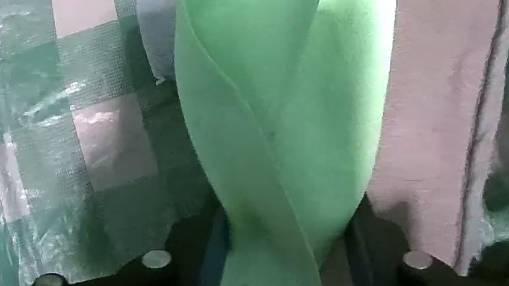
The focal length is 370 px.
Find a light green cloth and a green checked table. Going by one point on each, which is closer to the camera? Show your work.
Light green cloth: pixel (280, 62), depth ≈ 8.7 cm
Green checked table: pixel (69, 2), depth ≈ 14.4 cm
Compare the depths: 8.7 < 14.4
Closer: light green cloth
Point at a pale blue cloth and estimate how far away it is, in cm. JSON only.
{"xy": [160, 2], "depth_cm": 12.1}
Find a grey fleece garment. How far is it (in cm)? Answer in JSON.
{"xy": [442, 62], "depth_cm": 12.4}
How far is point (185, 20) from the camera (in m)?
0.079
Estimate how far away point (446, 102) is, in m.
0.127
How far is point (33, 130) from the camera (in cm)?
12.9
